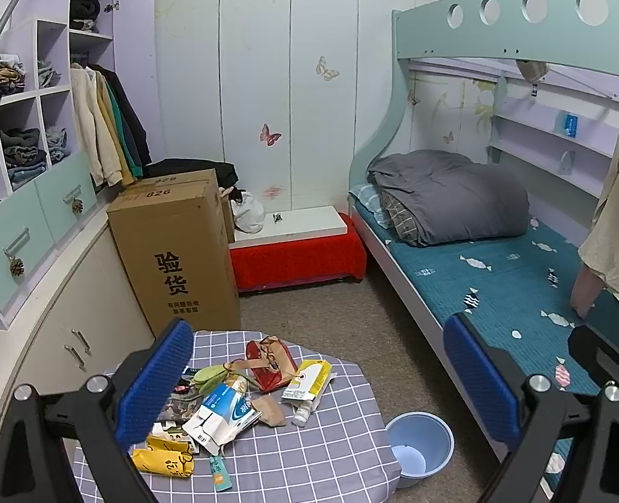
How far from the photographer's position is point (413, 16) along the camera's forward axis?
1192mm

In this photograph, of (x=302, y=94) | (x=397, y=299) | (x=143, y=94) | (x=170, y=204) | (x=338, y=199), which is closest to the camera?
(x=170, y=204)

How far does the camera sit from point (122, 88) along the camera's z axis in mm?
1204

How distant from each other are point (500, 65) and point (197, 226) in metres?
2.11

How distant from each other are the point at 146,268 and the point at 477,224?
158.8 cm

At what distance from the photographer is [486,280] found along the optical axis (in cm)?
120.4

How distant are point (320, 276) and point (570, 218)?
1.64 metres

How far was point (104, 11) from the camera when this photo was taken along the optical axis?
982mm

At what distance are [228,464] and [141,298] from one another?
42.27 inches

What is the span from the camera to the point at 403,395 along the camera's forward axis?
1.22m

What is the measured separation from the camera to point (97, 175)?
1.04m

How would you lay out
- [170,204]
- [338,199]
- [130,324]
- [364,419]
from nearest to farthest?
[364,419], [170,204], [130,324], [338,199]

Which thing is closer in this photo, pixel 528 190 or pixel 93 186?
pixel 93 186

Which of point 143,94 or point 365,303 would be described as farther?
point 365,303

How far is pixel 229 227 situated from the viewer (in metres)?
1.57

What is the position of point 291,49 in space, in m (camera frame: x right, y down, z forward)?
(-0.106, -1.119, 1.437)

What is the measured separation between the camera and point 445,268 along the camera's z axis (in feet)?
4.29

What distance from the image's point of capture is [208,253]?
3.955 ft

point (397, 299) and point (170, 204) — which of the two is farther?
point (397, 299)

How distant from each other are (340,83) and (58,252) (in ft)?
5.44

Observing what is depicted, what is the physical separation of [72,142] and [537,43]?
1.76 m

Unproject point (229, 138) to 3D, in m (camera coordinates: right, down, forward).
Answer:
(-0.468, -0.646, 1.645)

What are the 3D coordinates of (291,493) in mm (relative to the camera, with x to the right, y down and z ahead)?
(-30, 375, 364)
